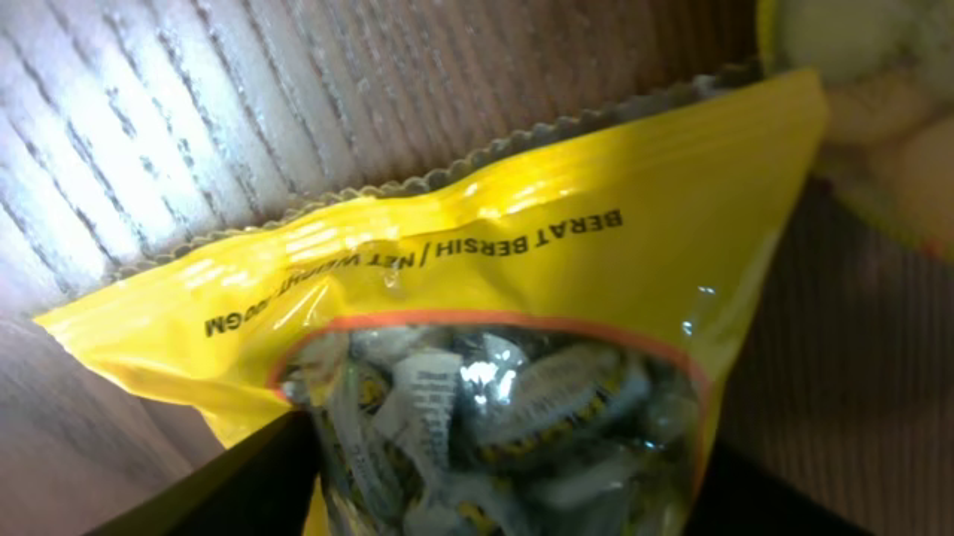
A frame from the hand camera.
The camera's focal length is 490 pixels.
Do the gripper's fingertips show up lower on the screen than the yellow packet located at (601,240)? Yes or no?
yes
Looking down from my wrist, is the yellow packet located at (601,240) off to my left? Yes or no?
no
